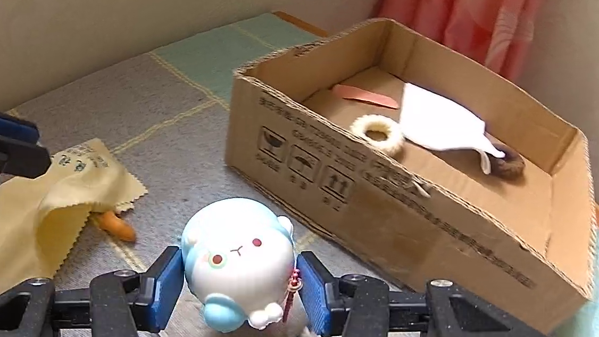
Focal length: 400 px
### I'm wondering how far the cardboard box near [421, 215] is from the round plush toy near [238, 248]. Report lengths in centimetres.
12 centimetres

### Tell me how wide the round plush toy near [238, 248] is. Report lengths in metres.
0.04 metres

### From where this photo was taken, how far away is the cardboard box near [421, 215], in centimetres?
19 centimetres

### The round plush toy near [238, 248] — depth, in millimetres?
123 millimetres

